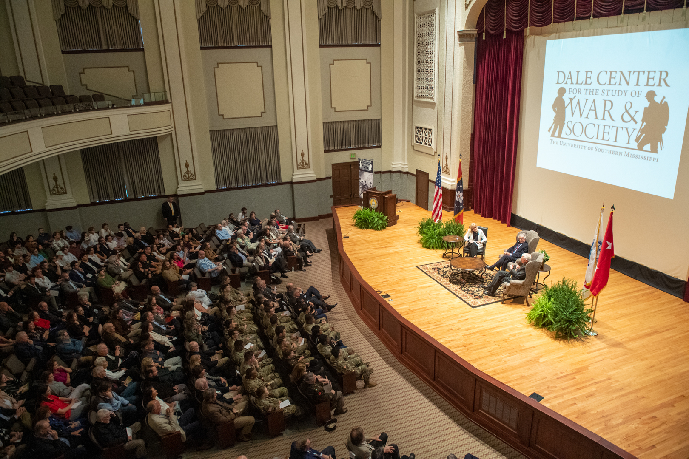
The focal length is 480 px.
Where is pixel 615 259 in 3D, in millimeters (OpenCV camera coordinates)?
(5220, 578, 9352)

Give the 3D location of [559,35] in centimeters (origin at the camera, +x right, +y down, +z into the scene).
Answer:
(436, -393, 984)

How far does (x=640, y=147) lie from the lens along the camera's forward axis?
8.43 meters

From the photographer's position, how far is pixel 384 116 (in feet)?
48.5

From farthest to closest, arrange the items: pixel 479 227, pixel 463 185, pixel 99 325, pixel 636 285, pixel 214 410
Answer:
1. pixel 463 185
2. pixel 479 227
3. pixel 636 285
4. pixel 99 325
5. pixel 214 410

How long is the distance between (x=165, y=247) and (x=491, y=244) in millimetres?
7293

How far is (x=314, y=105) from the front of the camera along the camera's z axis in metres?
14.1

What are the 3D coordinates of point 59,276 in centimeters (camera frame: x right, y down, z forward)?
(-551, 92, 937)

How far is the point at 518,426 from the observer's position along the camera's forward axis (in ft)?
18.3

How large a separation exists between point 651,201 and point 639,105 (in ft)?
5.47

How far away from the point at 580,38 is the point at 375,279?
608 centimetres

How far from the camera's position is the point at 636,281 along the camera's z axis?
8.84m

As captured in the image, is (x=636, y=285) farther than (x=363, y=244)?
No

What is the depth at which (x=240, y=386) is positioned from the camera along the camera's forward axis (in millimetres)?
6266

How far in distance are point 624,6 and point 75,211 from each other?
12.8 m

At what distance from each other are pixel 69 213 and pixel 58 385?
312 inches

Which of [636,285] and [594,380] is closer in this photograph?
[594,380]

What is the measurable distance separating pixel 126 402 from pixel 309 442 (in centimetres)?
249

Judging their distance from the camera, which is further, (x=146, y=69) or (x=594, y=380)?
(x=146, y=69)

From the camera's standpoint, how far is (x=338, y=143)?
1474cm

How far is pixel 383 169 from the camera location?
15.3 m

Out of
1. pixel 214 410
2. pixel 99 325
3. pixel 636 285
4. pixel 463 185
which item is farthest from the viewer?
pixel 463 185

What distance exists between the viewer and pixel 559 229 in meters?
10.6
